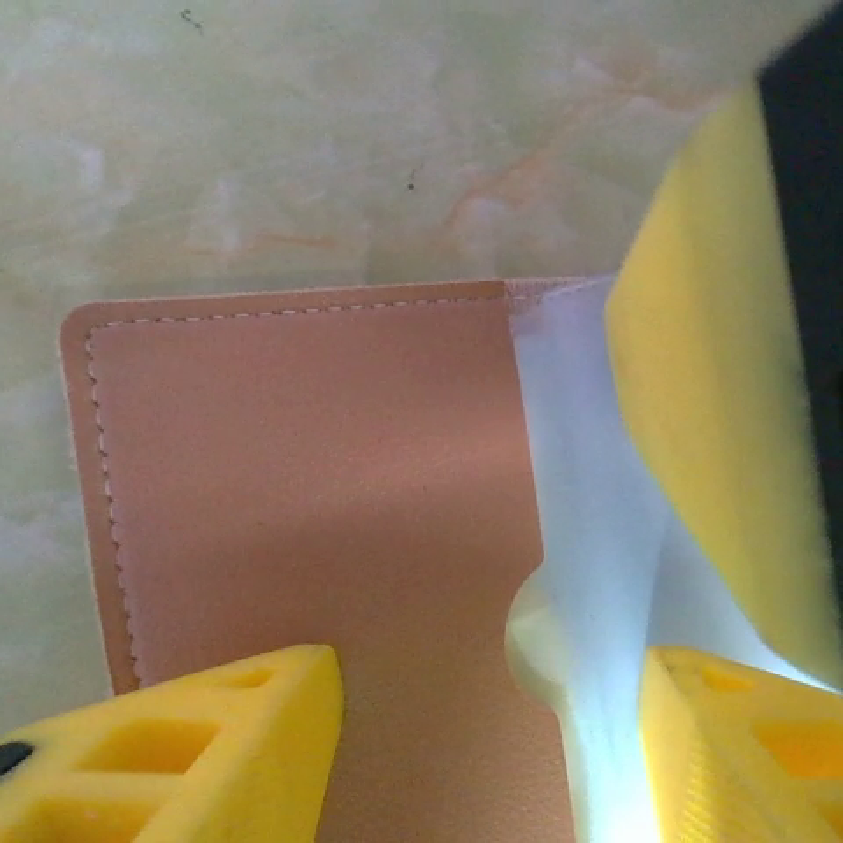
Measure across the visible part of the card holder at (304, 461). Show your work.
Physical size ≈ 5.8 cm
Edge pixels: (97, 597), (539, 549)
Apparent size = √((539 − 97)² + (597 − 549)²) = 445 px
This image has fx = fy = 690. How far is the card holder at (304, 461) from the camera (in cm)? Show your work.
Depth = focal length × physical size / apparent size = 690 × 5.8 / 445 = 9.0 cm
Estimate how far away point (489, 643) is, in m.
0.097
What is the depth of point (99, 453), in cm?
8.7
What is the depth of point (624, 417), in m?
0.072
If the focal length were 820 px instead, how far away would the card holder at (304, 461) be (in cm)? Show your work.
Depth = focal length × physical size / apparent size = 820 × 5.8 / 445 = 10.7 cm
